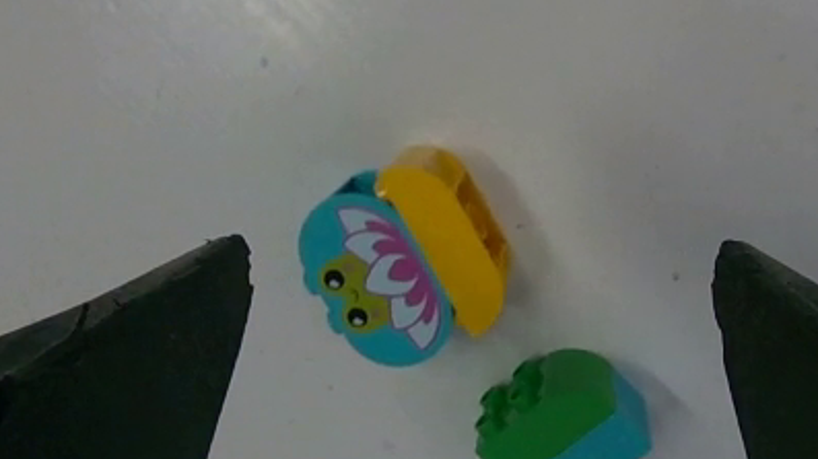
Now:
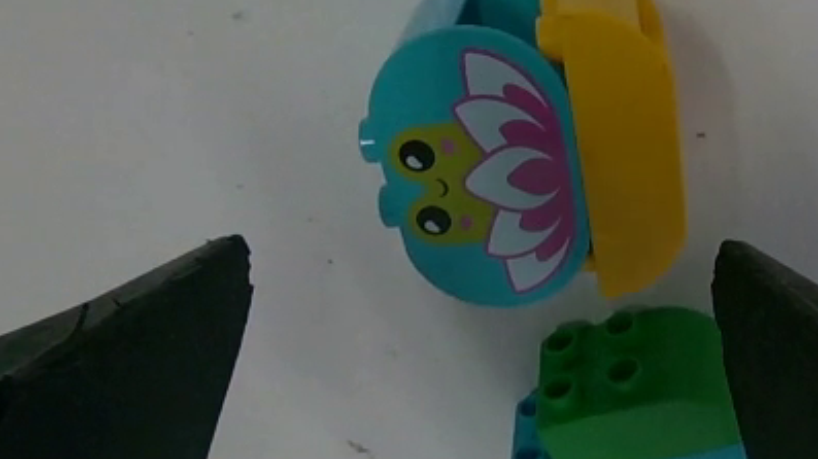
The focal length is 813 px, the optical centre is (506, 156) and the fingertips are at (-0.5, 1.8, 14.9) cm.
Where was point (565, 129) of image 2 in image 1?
[407, 237]
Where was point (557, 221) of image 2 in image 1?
[425, 294]
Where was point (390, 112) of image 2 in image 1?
[312, 259]
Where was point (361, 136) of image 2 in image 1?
[305, 282]
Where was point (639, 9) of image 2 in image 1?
[438, 161]
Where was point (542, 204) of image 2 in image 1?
[413, 286]
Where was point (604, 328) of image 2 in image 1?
[510, 375]
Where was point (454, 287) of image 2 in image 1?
[385, 358]
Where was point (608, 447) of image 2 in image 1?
[531, 448]
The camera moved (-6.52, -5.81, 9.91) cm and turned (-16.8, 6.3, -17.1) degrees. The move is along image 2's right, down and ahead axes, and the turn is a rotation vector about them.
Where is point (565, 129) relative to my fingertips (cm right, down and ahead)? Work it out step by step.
Match in image 1: (407, 237)
Lens distortion: small
With the camera's turn undone = (407, 237) rotated by (16.8, -6.3, 17.1) degrees = (329, -49)
Parallax in x = 329 - 565 = -236 px
Pixels from centre = 329 - 506 = -177 px
Depth = (focal length × move right - pixels from centre × move ahead) / parallax = (813 × (-6.52) - (-177) × 9.91) / (-236) = (-5300.76 - (-1754.07)) / (-236) = -3546.69 / (-236) = 15.0 cm
Right of the camera = (x - centre x) × depth / focal length = (565 - 506) × 15.0 / 813 = 1.1 cm
Down from the camera = (y - centre y) × depth / focal length = (129 - 156) × 15.0 / 813 = -0.5 cm
From the fingertips = (right, down, depth) - fingertips = (1.1, -0.5, 15.0) - (-0.5, 1.8, 14.9) = (1.6, -2.3, 0.1) cm
Is that point where the fingertips would close? no
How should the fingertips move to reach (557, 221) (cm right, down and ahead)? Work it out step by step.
Match in image 1: (425, 294)
Lens distortion: small
With the camera's turn undone = (425, 294) rotated by (16.8, -6.3, 17.1) degrees = (332, 13)
Parallax in x = 332 - 557 = -225 px
Pixels from centre = 332 - 506 = -174 px
Depth = (focal length × move right - pixels from centre × move ahead) / parallax = (813 × (-6.52) - (-174) × 9.91) / (-225) = (-5300.76 - (-1724.34)) / (-225) = -3576.42 / (-225) = 15.9 cm
Right of the camera = (x - centre x) × depth / focal length = (557 - 506) × 15.9 / 813 = 1.0 cm
Down from the camera = (y - centre y) × depth / focal length = (221 - 156) × 15.9 / 813 = 1.3 cm
From the fingertips = (right, down, depth) - fingertips = (1.0, 1.3, 15.9) - (-0.5, 1.8, 14.9) = (1.5, -0.5, 1.0) cm
Is that point where the fingertips would close? maybe
